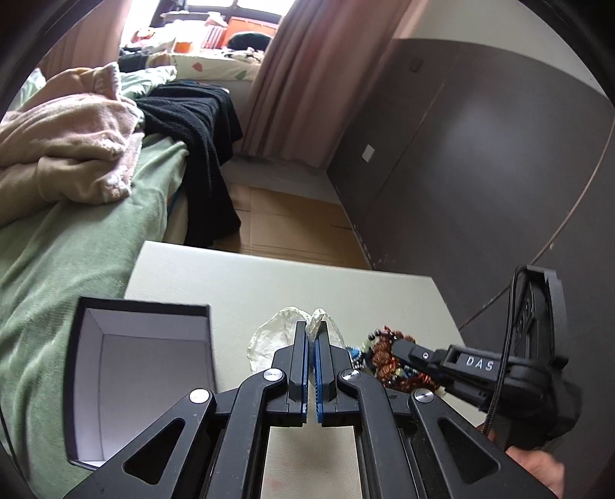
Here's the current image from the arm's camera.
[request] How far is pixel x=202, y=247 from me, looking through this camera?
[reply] approximately 80.9 cm
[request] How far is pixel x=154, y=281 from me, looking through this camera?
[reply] approximately 20.1 cm
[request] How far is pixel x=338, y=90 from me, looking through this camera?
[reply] approximately 114.1 cm
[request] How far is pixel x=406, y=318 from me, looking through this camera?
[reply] approximately 29.6 cm
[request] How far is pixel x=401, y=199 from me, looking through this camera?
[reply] approximately 94.3 cm
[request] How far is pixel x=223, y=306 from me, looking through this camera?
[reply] approximately 21.6 cm
